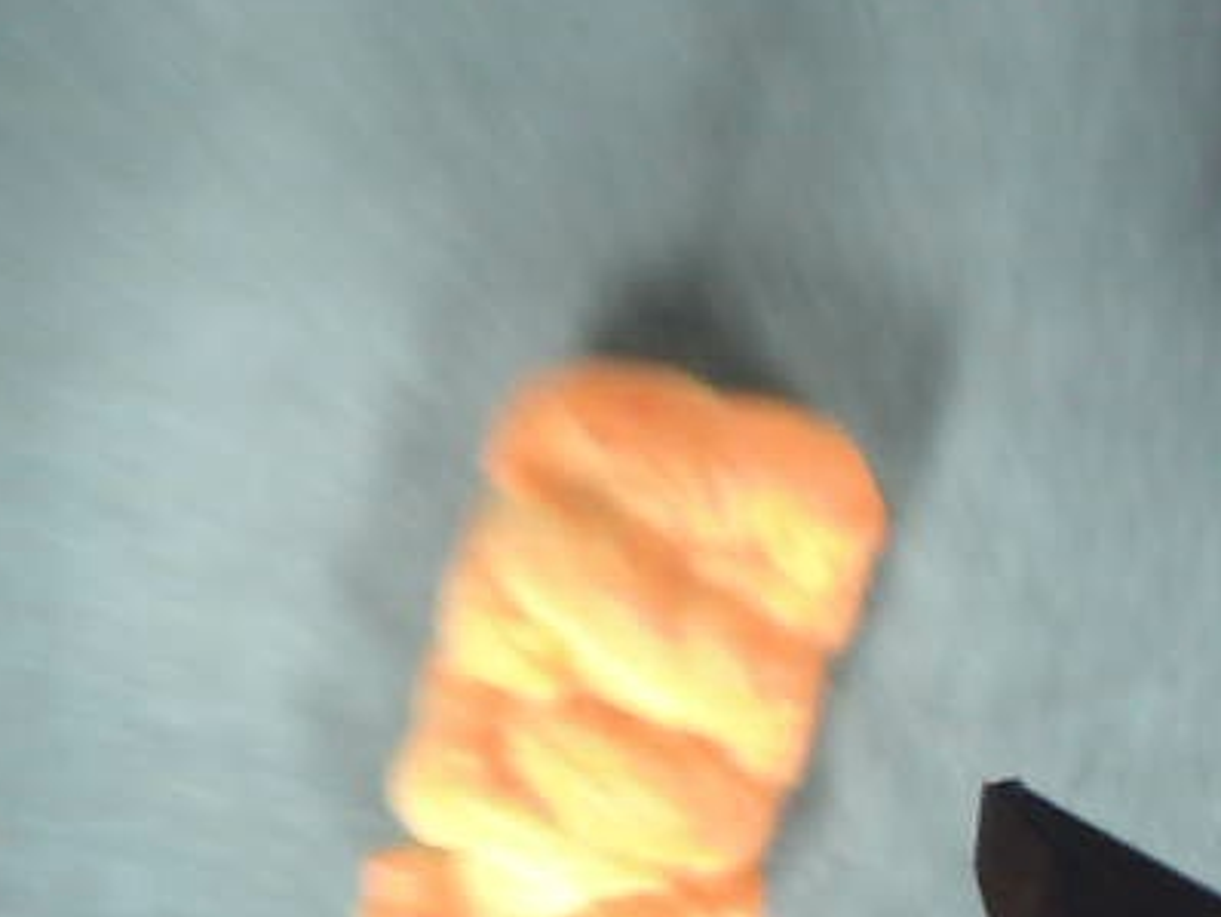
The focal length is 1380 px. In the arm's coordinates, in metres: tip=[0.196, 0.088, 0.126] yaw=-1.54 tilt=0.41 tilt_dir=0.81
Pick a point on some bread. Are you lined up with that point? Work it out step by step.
Bread: at (630, 725)
Where the gripper would land: (618, 676)
Error right in the image ≈ 0.003 m
Error up in the image ≈ -0.006 m
Image right, in the arm's axes = (cos(yaw), sin(yaw)) = (cos(-1.54), sin(-1.54)) = (0.031, -1.000)
Image up, in the arm's axes = (-sin(yaw), cos(yaw)) = (1.000, 0.031)
Move = error right * image right + error up * image up = 0.003 * (0.031, -1.000) + (-0.006) * (1.000, 0.031) = (-0.006, -0.003) m
New position = tip + move = (0.196, 0.088) + (-0.006, -0.003) = (0.190, 0.085) m
Length of the move = sqrt((-0.006)^2 + (-0.003)^2) = 0.007 m
Lined up (within 0.02 m)? 0.007 < 0.02, so yes
